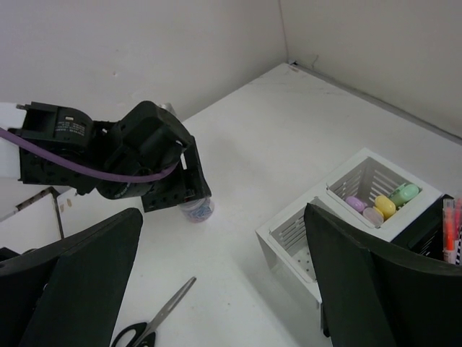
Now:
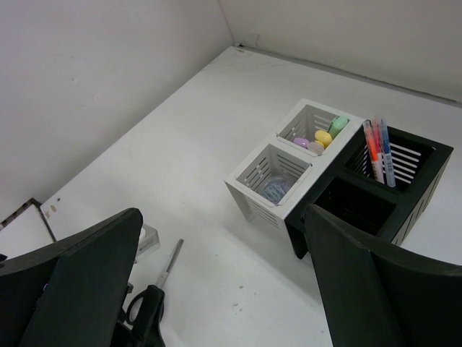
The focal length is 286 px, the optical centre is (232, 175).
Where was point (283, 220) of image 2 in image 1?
[319, 303]
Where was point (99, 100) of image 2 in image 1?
[137, 99]
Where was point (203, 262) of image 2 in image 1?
[213, 308]
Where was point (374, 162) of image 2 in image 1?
[448, 251]
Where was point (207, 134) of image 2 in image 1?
[243, 156]
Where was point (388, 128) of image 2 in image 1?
out of view
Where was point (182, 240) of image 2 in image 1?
[195, 278]
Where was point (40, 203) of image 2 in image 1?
[58, 193]
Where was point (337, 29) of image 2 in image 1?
[413, 67]
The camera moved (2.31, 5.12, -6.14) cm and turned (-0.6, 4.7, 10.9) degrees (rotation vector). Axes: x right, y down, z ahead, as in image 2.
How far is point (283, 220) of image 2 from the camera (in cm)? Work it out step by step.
Match in image 1: (319, 303)
Lens distortion: small
Without the rotation = (319, 303) rotated by (0.6, -4.7, -10.9) degrees = (315, 280)
Disparity in y = 280 − 220 = 60 px
Pixels from centre = 280 − 175 = 105 px
Depth = (focal length × move down − pixels from centre × move ahead) / disparity = (286 × 5.12 − 105 × (-6.14)) / 60 = (1464.32 − (-644.7)) / 60 = 2109.02 / 60 = 35.2 cm
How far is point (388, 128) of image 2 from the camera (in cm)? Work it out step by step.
Match in image 1: out of view, so can't triangulate
Depth ≈ 36.9 cm
